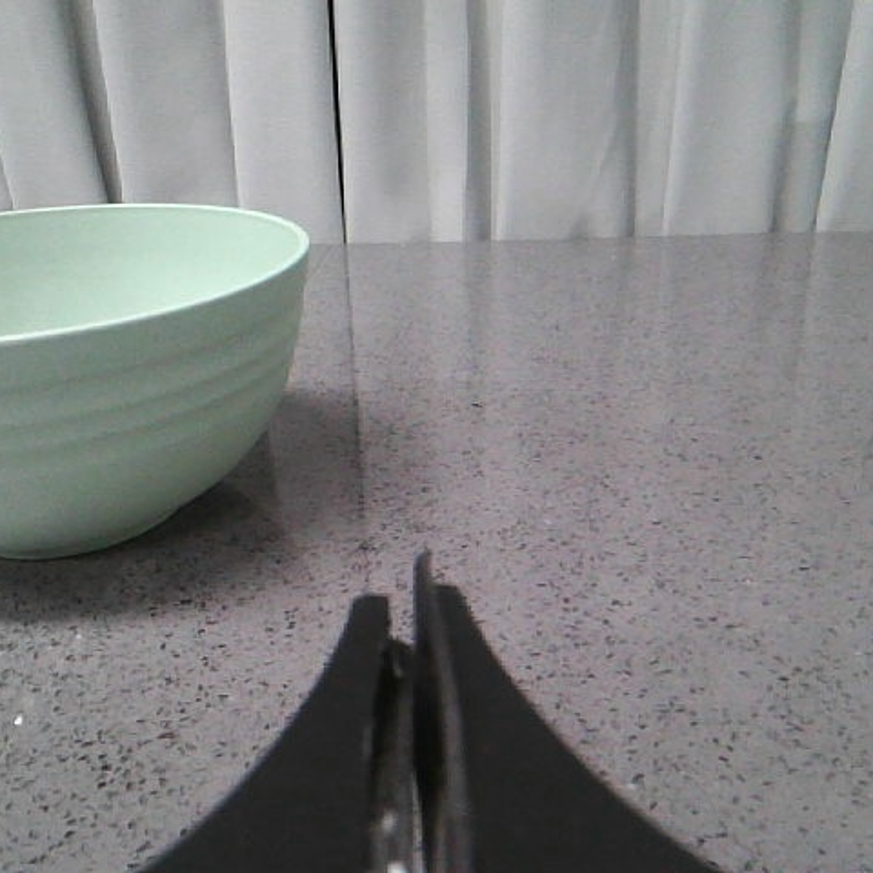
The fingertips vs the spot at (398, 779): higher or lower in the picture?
Higher.

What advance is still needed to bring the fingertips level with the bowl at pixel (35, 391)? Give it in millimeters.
Around 124 millimeters.

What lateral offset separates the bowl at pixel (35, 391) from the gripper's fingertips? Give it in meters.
0.097 meters left.

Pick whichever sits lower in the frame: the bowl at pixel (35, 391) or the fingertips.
The fingertips.

